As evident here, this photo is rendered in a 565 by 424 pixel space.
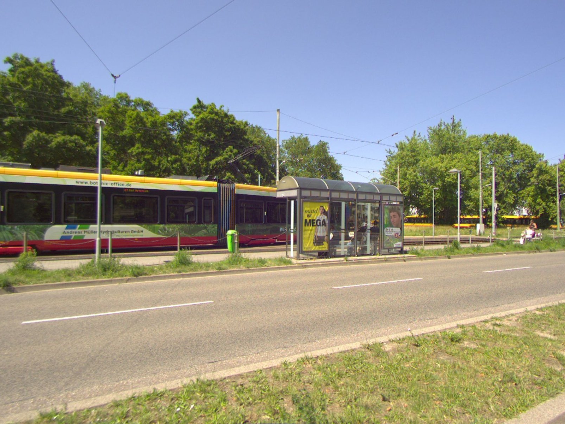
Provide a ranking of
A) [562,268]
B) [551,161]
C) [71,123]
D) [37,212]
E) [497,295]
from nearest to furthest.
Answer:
[497,295]
[562,268]
[37,212]
[71,123]
[551,161]

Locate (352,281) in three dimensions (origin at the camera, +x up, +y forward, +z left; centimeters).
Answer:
(-166, 862, -173)

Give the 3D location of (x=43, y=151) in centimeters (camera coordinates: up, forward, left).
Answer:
(505, 2945, 2062)

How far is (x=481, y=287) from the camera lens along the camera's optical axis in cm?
809

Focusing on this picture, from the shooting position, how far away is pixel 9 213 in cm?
1469

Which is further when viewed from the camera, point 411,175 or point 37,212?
point 411,175

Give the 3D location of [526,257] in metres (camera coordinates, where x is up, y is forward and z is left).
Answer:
(-1.92, 15.54, -10.67)

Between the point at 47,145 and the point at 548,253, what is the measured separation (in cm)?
3705

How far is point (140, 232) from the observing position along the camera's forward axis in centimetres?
1538

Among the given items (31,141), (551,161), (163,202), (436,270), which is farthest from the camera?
(551,161)

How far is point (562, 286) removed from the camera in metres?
8.44

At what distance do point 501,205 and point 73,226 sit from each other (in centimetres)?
7497

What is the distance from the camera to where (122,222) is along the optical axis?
1493 centimetres

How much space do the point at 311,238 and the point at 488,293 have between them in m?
6.31

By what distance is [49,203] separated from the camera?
13.4m

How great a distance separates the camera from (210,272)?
33.2 feet

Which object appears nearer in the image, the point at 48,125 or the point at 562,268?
the point at 562,268

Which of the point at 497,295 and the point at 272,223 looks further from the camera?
the point at 272,223

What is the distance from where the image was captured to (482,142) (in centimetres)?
7634

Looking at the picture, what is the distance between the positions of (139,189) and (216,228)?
13.5ft

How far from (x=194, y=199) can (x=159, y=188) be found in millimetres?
1795

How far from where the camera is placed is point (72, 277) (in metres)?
8.37

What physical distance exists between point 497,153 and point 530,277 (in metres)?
75.1
